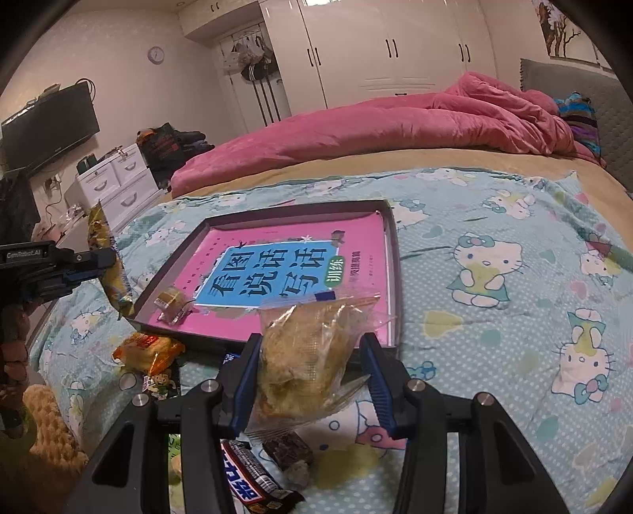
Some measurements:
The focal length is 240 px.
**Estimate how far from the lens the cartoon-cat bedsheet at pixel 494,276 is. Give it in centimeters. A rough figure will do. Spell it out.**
Twenty centimetres

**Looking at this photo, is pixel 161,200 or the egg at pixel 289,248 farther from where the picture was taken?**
Not in this picture

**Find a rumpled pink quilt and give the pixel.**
376,122

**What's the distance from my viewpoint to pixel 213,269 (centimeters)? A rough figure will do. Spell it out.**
Thirty-two centimetres

